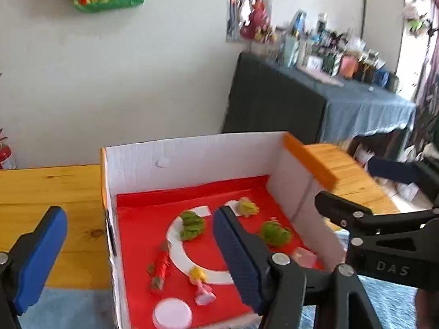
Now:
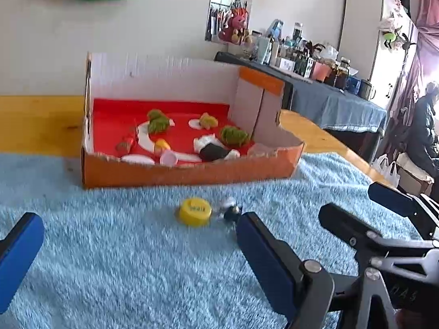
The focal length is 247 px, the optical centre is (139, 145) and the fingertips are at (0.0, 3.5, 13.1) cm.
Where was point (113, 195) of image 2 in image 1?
out of view
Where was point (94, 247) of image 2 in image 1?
out of view
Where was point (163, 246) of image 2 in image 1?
out of view
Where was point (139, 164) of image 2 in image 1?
out of view
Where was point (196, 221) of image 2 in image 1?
out of view
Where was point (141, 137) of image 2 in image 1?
[174, 249]
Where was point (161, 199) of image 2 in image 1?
out of view
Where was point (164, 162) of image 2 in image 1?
[201, 305]
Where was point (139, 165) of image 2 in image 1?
out of view
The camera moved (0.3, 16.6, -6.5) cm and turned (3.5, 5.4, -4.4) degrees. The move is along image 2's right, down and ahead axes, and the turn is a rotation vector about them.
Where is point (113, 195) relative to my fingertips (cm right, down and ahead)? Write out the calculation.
Same point in image 1: out of view, so can't triangulate
Depth by eye ≈ 23.6 cm
Right of the camera = (x - centre x) × depth / focal length = (113 - 139) × 23.6 / 247 = -2.5 cm
Down from the camera = (y - centre y) × depth / focal length = (195 - 145) × 23.6 / 247 = 4.8 cm
Offset = (right, down, depth) - fingertips = (-2.5, 4.8, 23.6) - (0.0, 3.5, 13.1) = (-2.5, 1.3, 10.5) cm
Between the fingers? no
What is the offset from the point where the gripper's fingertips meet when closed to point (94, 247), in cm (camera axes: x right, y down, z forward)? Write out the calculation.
Same point in image 1: out of view, so can't triangulate
Depth by eye ≈ 18.6 cm
Right of the camera ≈ -3.6 cm
Down from the camera ≈ 8.3 cm
Offset = (right, down, depth) - fingertips = (-3.6, 8.3, 18.6) - (0.0, 3.5, 13.1) = (-3.6, 4.8, 5.5) cm
Between the fingers? no
